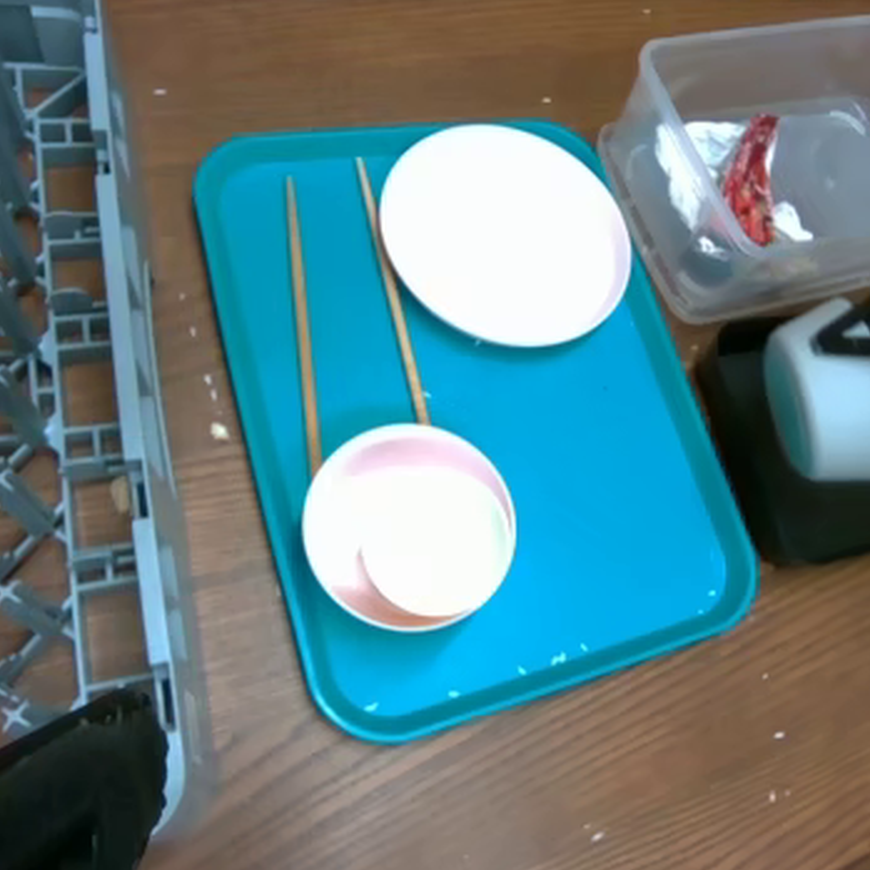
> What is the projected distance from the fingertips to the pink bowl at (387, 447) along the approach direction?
351 mm.
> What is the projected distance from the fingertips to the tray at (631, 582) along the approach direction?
373 mm.
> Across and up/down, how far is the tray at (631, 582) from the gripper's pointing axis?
Right: 52 mm and down: 244 mm.
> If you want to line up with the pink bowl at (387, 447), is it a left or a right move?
Left.
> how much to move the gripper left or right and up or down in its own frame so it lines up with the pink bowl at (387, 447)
Left: 96 mm and down: 134 mm.
